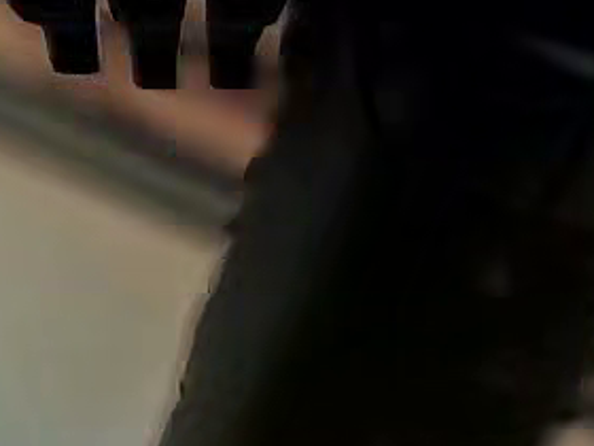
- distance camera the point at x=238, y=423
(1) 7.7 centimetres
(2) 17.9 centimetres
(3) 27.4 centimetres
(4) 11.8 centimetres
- (1)
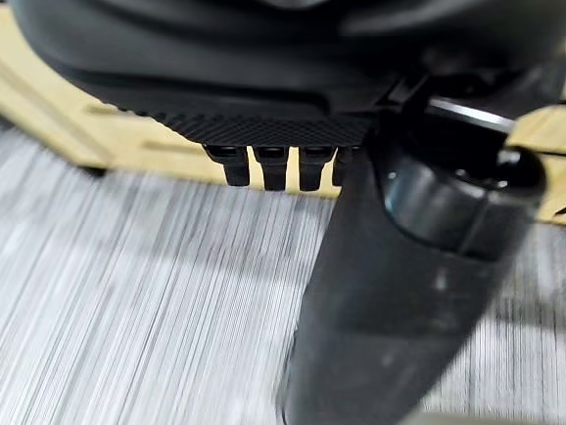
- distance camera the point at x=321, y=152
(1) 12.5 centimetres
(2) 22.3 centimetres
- (1)
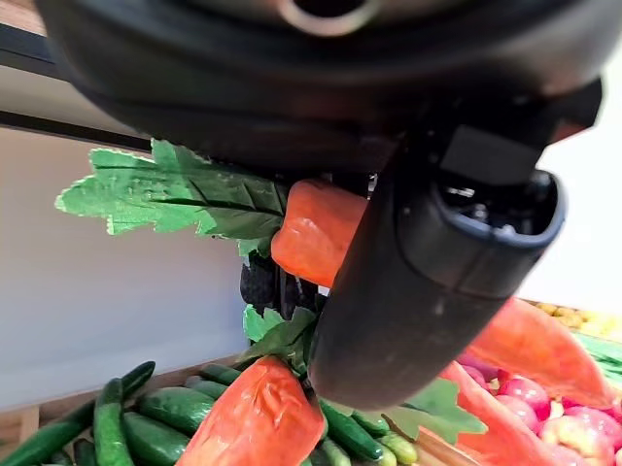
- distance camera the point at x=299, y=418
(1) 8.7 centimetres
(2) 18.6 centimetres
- (1)
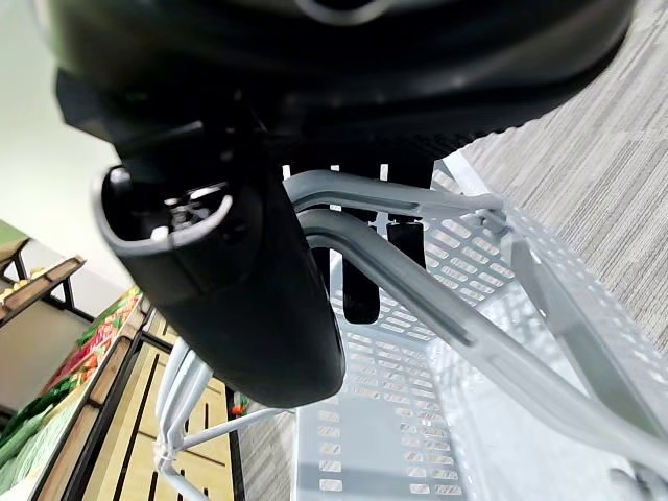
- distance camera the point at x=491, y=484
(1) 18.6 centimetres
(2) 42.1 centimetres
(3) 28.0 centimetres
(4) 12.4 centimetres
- (3)
